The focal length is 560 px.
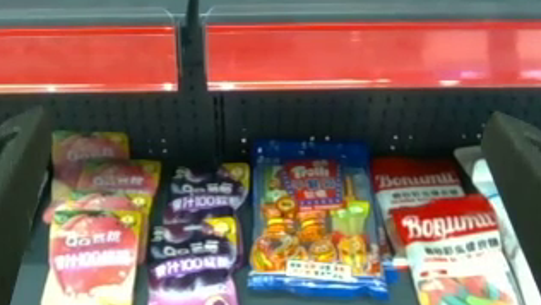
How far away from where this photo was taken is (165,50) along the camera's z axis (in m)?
0.33

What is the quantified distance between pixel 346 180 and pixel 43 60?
1.526ft

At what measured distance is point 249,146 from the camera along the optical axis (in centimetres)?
78.4

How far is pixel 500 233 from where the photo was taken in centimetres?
67.3

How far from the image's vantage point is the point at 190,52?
34.6cm

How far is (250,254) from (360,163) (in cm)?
19.5

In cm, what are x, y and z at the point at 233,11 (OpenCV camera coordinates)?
(-2.3, -8.3, 33.4)

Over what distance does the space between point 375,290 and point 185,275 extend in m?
0.21

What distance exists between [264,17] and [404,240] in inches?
16.33

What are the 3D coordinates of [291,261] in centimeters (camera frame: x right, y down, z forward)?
(2.2, 12.5, 64.0)

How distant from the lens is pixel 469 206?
0.69 meters

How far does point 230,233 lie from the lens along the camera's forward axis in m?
0.68

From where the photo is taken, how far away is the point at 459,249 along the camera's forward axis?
0.65m

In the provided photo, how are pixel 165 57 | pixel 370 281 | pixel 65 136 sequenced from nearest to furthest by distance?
pixel 165 57 → pixel 370 281 → pixel 65 136

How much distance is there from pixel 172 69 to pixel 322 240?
37.7cm

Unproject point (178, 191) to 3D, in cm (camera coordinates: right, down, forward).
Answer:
(-12.1, 5.2, 72.4)

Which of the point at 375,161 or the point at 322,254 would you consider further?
the point at 375,161

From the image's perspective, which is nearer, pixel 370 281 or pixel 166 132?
pixel 370 281

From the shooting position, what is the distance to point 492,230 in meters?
0.66

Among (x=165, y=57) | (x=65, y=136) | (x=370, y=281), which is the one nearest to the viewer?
(x=165, y=57)

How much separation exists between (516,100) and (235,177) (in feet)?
1.26

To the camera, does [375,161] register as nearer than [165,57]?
No

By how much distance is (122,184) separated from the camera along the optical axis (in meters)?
0.71
